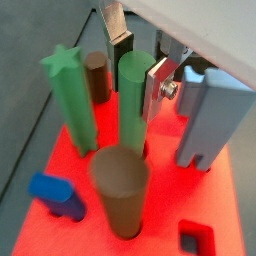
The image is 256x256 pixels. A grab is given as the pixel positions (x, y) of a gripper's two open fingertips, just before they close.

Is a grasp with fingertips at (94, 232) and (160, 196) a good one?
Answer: Yes

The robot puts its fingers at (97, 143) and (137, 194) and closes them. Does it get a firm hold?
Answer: No

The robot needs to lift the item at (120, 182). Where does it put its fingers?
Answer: [[87, 253], [134, 143]]

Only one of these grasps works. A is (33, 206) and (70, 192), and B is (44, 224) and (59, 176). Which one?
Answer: B

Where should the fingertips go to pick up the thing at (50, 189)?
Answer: [[54, 227], [69, 178]]

